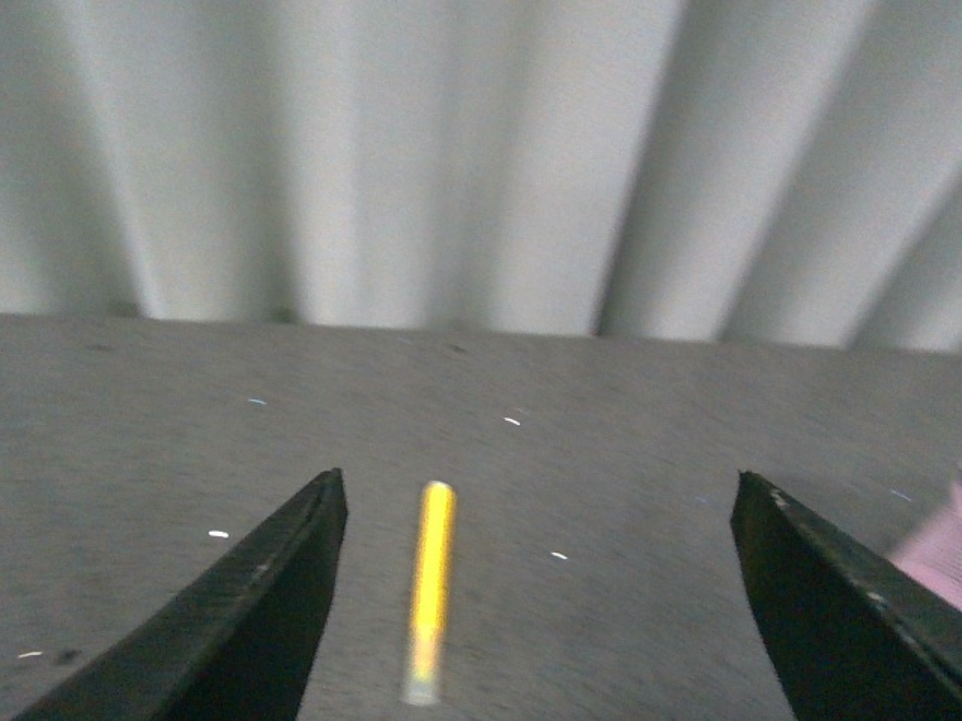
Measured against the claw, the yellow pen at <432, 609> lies left.
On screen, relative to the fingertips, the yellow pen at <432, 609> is lower.
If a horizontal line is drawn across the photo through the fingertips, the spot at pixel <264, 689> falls below it.
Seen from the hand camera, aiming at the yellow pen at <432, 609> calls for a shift down.
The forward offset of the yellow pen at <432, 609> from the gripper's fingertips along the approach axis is 14.3cm.
